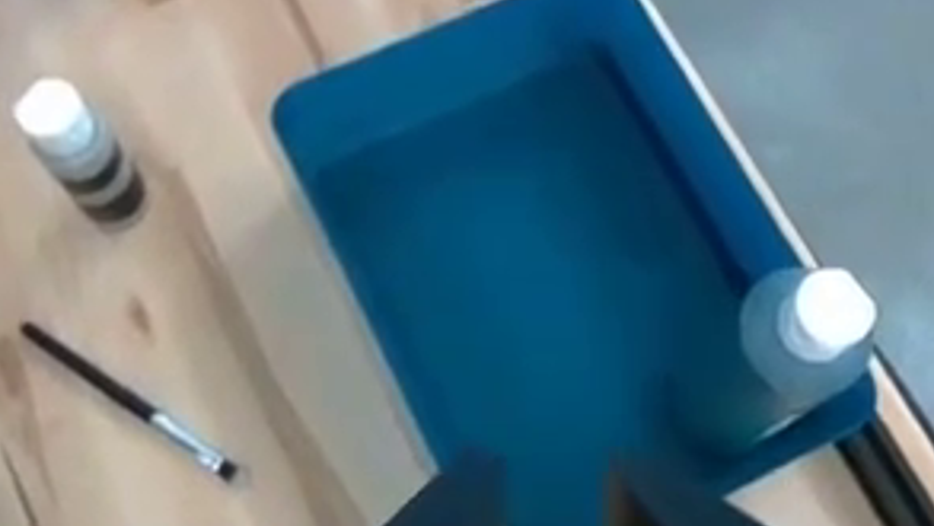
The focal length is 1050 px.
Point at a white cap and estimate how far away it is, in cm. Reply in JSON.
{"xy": [833, 314], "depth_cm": 34.8}
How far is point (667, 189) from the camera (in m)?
0.539
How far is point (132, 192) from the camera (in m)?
0.507
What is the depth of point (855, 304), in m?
0.349
